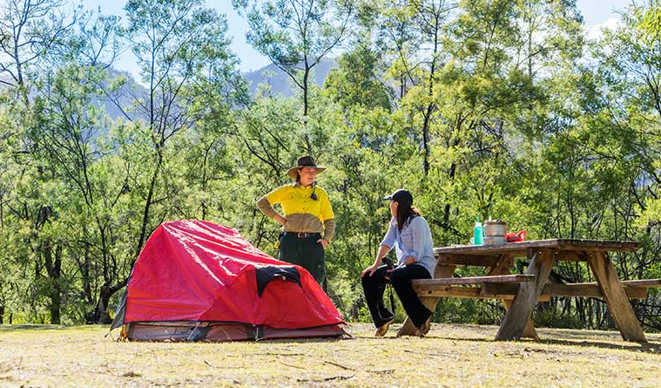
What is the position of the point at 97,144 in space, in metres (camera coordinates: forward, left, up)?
(22.71, 7.38, 1.57)

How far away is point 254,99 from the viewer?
26218 millimetres

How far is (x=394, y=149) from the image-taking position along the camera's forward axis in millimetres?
24066

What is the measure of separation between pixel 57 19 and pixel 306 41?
27.8 ft

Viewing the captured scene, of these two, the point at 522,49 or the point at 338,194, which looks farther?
the point at 522,49

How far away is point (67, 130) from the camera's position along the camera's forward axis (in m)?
21.5

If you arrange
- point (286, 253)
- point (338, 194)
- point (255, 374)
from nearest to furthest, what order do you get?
point (255, 374)
point (286, 253)
point (338, 194)

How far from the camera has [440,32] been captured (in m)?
24.9

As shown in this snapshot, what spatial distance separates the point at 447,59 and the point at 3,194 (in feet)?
51.9

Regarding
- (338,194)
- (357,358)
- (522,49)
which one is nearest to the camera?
(357,358)

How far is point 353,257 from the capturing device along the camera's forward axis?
23.0m

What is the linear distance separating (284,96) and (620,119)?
1118 cm

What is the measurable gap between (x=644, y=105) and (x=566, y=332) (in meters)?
16.0

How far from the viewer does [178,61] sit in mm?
24746

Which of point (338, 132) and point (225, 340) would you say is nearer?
point (225, 340)

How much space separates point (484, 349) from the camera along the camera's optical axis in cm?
548

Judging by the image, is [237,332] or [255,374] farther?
[237,332]

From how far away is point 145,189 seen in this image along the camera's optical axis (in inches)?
881

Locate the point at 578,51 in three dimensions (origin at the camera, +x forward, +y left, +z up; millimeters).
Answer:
(26186, -9036, 5200)

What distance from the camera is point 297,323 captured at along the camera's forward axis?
669 cm

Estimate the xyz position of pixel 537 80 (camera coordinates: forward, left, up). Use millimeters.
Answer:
(24824, -7154, 3908)

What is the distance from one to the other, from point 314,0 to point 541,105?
8.51m

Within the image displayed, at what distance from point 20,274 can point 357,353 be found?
74.0ft
